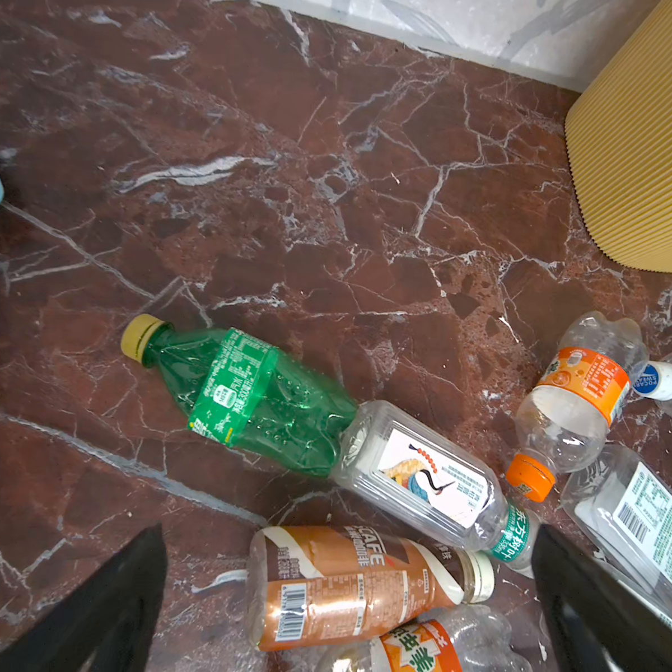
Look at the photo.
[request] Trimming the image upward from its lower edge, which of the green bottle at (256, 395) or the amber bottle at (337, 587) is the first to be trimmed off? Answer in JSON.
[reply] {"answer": "the amber bottle"}
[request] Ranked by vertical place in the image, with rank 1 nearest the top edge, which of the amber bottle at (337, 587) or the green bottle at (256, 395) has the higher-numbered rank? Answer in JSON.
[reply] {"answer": "the amber bottle"}
